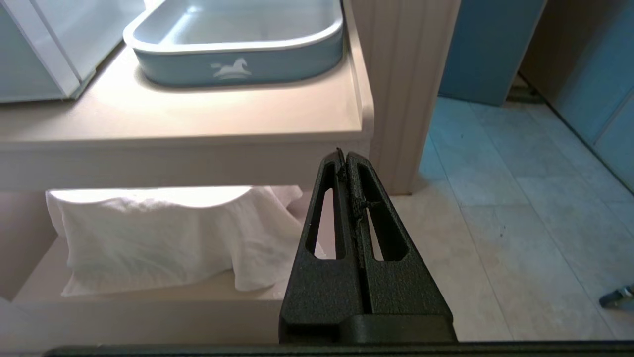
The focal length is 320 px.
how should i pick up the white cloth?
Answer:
pinch a loose fold of it and lift slowly so it doesn't snag on the shelf.
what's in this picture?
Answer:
a black gripper points at a white shelf unit with a blue-grey tub on top and white cloth on the lower shelf, next to a tiled floor.
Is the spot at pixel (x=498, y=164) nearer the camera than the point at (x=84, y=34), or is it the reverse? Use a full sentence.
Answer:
Measured from the camera, the closer of the spot at pixel (x=498, y=164) and the point at (x=84, y=34) is the point at (x=84, y=34).
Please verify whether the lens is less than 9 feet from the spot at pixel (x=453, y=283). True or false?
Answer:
true
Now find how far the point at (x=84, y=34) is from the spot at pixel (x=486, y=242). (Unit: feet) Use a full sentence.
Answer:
In the real scene, the spot at pixel (x=486, y=242) and the point at (x=84, y=34) are separated by 4.5 feet, point to point.
